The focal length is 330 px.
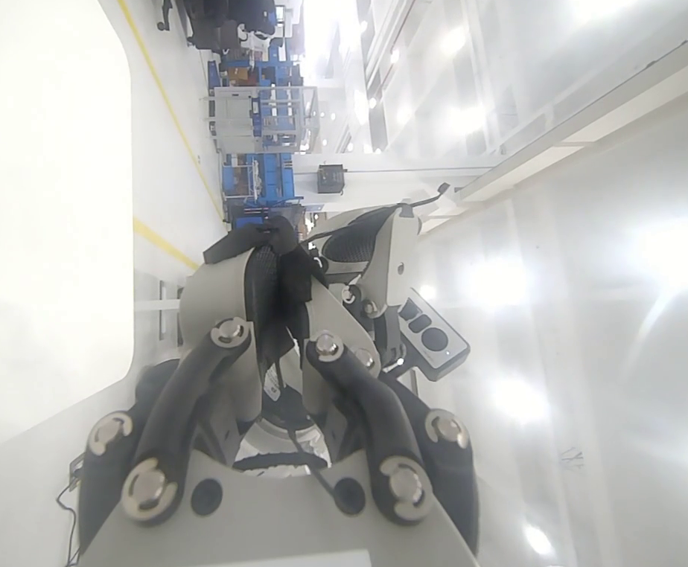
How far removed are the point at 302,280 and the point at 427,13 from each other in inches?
293.16

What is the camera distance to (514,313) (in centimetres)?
530.4

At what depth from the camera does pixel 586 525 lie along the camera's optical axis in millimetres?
4684

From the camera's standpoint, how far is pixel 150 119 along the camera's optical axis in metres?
2.39

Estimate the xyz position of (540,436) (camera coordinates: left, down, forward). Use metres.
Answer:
(-2.475, 1.970, 5.065)

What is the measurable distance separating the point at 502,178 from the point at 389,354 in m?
5.70

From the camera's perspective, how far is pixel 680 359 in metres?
3.96

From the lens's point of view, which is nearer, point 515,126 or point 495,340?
point 515,126

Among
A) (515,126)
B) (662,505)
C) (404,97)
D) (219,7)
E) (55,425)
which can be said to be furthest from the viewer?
(404,97)

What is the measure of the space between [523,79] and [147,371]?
18.311 ft

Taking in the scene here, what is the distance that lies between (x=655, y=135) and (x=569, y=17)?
64.12 inches

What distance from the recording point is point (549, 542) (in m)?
5.01

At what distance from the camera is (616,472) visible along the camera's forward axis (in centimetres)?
442.3

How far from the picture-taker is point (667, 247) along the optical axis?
158.05 inches

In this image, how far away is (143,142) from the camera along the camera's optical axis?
88.30 inches

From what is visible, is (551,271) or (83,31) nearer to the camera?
(83,31)

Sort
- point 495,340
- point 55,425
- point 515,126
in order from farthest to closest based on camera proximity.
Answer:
point 495,340 > point 515,126 > point 55,425

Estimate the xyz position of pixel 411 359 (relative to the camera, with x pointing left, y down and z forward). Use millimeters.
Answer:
(-46, 56, 267)

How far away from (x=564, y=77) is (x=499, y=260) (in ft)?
7.96

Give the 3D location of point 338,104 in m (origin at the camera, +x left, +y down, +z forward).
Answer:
(0.172, -3.734, 6.701)

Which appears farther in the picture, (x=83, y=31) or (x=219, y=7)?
(x=219, y=7)

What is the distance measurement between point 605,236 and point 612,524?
3200mm

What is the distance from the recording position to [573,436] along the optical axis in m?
4.76
